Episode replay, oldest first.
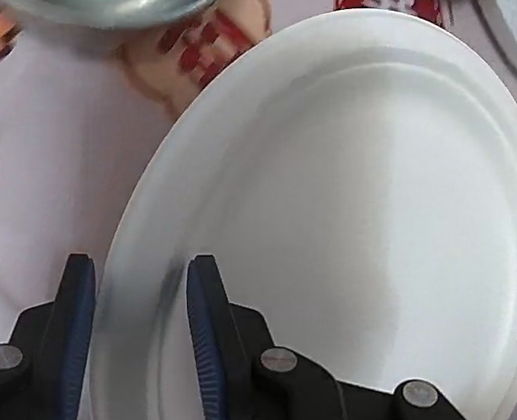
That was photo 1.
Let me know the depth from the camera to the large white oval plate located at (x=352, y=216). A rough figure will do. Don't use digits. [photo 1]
seven inches
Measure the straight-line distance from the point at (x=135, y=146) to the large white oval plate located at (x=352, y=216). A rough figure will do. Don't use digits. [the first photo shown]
four inches
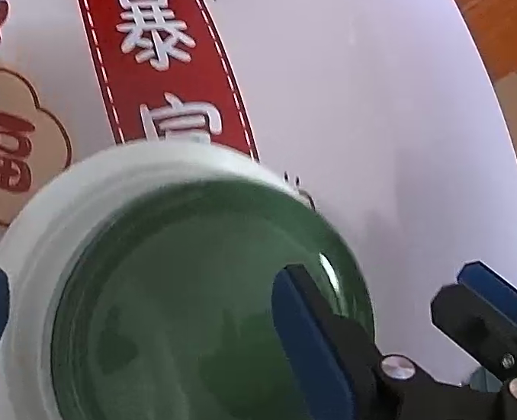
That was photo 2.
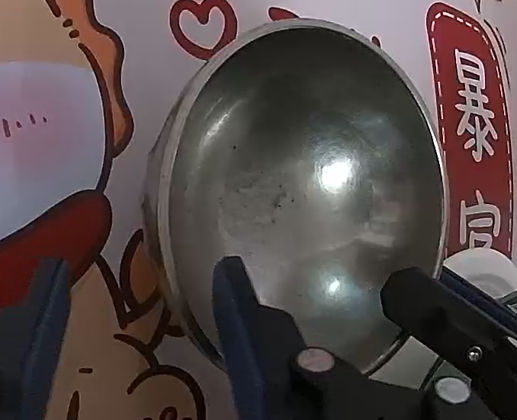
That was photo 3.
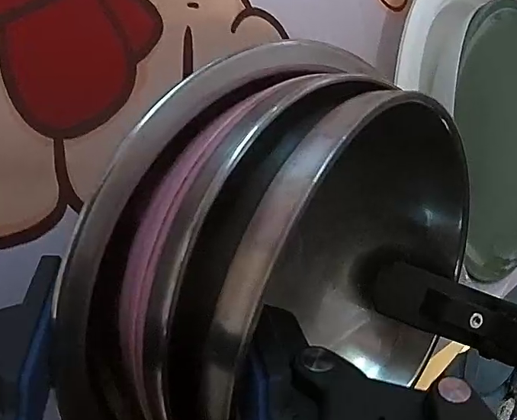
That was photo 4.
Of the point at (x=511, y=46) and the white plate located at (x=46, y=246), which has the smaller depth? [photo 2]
the white plate located at (x=46, y=246)
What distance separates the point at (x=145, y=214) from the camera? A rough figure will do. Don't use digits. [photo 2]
nine inches
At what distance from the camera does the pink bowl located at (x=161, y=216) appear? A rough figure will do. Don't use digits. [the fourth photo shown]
four inches
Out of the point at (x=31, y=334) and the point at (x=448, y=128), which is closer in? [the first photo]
the point at (x=31, y=334)
